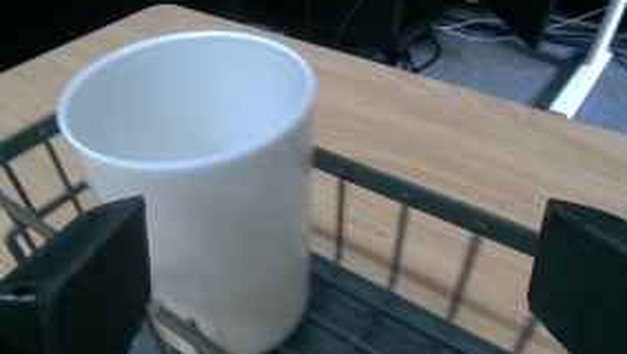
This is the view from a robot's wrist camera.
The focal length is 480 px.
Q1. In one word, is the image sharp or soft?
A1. Soft

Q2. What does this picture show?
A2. A white cup stands in a dark wire basket on a wood-grain table, with two black gripper fingers at the edges of the view.

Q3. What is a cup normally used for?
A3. Holding drinks

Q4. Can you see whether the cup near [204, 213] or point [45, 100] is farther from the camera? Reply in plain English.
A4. Between the cup near [204, 213] and point [45, 100], the one lying at greater depth is point [45, 100].

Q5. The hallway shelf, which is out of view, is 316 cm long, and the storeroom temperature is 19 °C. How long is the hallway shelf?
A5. The hallway shelf is 316 cm long.

